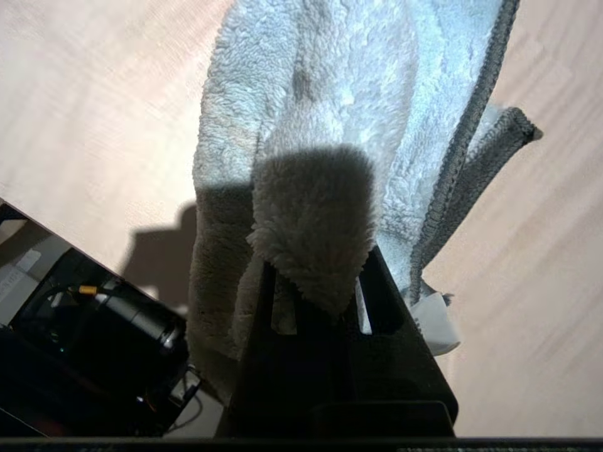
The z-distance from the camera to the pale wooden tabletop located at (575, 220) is 0.202 m.
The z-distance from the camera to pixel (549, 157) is 0.197 m.
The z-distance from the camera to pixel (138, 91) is 0.166 m.
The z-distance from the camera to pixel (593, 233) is 0.204 m.
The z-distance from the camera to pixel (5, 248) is 0.726 m.
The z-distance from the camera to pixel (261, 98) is 0.111 m.
